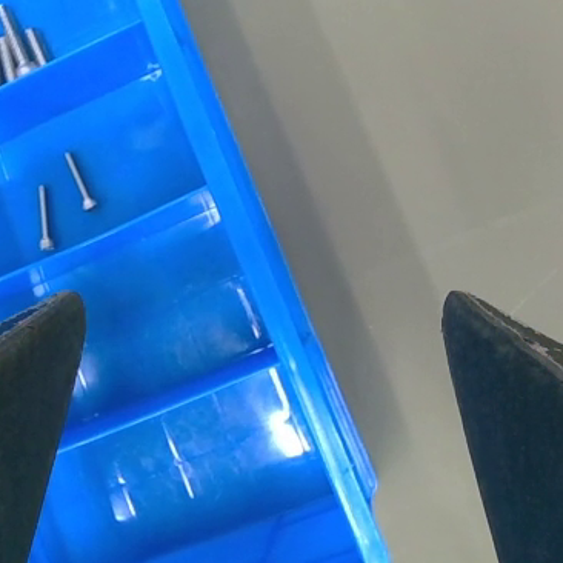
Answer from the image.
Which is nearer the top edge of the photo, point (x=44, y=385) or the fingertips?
the fingertips
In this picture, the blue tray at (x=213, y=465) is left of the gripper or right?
left
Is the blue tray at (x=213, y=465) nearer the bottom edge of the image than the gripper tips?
yes
